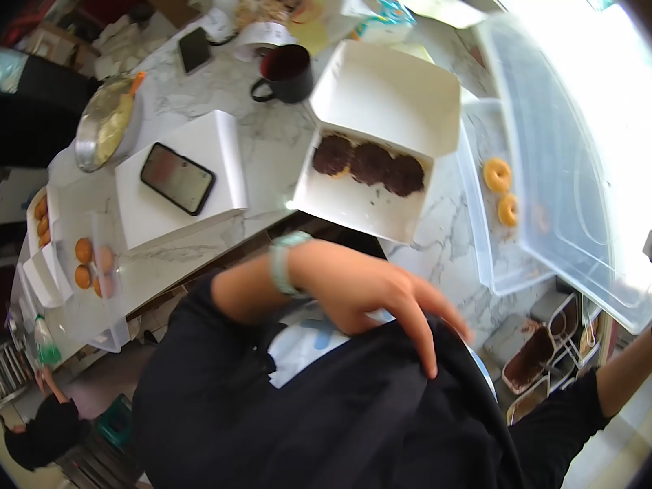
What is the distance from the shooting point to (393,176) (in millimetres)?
376

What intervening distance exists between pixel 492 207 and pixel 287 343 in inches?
17.24

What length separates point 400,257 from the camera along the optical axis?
17.20 inches

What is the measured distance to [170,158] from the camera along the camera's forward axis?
0.359 meters

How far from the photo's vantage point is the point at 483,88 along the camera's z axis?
1.271 ft

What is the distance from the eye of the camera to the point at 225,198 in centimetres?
37.8

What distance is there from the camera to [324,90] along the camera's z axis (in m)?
0.322

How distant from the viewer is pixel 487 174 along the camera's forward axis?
389 millimetres

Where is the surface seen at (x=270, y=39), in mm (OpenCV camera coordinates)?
(-101, -390, 348)

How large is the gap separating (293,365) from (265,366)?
0.029 meters

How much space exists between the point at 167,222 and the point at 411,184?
41.8 cm

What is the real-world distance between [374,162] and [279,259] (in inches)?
10.05

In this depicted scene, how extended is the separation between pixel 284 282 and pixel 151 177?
355 millimetres

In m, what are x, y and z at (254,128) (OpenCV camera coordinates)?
(-0.133, -0.218, 0.421)

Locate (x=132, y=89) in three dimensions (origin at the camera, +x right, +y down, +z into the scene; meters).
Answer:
(-0.381, -0.313, 0.313)

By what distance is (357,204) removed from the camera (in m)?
0.401

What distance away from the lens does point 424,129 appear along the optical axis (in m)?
0.346

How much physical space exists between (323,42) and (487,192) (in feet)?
1.472
